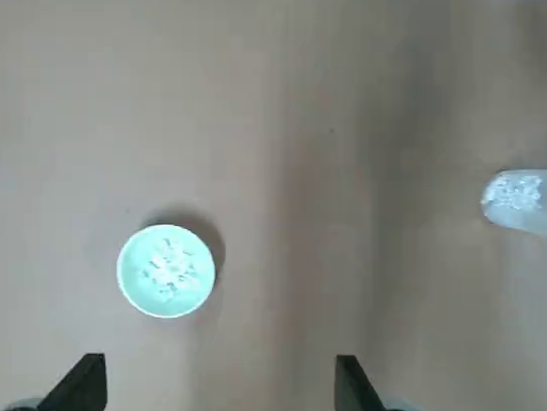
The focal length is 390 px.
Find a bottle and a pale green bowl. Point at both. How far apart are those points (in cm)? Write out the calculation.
Bottle: at (521, 199), depth ≈ 54.4 cm
Pale green bowl: at (165, 263), depth ≈ 58.3 cm
Gap across the image ≈ 51.7 cm
Depth gap = 58.3 − 54.4 = 3.9 cm
Straight-line distance = √(gap across the image² + depth gap²) = √(51.7² + 3.9²) = 51.8 cm
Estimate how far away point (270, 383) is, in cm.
63.4
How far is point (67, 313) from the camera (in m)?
0.599
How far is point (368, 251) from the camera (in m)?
0.618
